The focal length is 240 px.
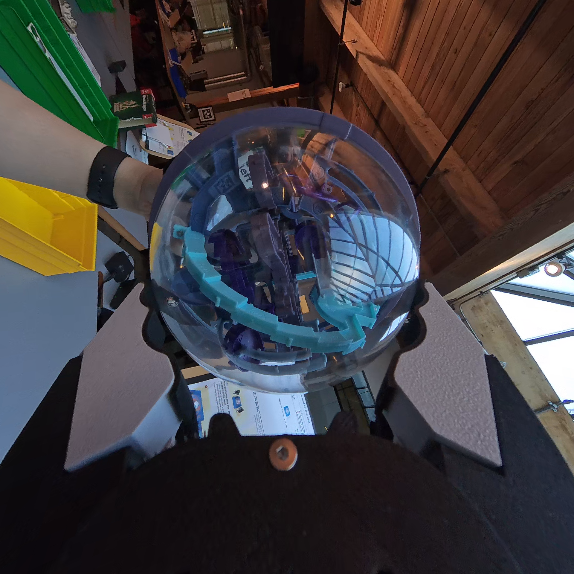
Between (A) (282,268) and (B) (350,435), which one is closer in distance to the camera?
(B) (350,435)

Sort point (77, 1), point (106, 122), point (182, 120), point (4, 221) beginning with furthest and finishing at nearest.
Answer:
1. point (182, 120)
2. point (77, 1)
3. point (106, 122)
4. point (4, 221)

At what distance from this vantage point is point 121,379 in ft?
0.23

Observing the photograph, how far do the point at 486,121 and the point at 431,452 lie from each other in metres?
3.06

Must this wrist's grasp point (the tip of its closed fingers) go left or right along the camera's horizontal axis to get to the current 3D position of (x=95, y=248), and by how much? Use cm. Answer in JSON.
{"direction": "left", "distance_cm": 46.7}

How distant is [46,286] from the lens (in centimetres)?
54.5

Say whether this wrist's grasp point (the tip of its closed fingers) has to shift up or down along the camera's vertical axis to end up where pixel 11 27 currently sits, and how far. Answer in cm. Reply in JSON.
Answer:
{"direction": "up", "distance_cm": 49.9}

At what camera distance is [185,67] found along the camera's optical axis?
3878 millimetres

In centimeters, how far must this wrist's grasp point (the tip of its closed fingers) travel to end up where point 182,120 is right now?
495.7

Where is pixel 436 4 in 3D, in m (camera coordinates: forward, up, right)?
(2.258, 2.645, 1.403)

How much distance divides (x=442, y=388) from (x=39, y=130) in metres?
0.34

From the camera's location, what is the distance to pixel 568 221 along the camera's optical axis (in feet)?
4.29

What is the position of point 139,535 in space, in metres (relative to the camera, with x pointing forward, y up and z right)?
(0.040, -0.041, -0.025)

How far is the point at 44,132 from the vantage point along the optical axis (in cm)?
21.4

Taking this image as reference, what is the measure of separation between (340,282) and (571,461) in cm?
414.7

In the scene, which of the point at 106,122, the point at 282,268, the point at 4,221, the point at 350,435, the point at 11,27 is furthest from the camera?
the point at 106,122

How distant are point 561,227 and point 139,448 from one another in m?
2.06

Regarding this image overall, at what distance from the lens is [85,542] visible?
4.0 centimetres

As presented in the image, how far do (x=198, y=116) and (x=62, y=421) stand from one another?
232.13 inches

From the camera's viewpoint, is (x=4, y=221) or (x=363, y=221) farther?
(x=4, y=221)

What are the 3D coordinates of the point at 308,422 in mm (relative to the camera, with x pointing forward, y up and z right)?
(750, -422, 68)

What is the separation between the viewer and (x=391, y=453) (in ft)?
0.17

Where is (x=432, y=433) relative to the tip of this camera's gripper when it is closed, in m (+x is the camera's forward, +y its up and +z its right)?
(-0.096, -0.048, 0.036)

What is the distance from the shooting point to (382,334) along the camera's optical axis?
0.382 feet

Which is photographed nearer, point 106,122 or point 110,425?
point 110,425

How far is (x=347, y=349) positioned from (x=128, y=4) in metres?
2.97

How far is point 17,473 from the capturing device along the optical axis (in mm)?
51
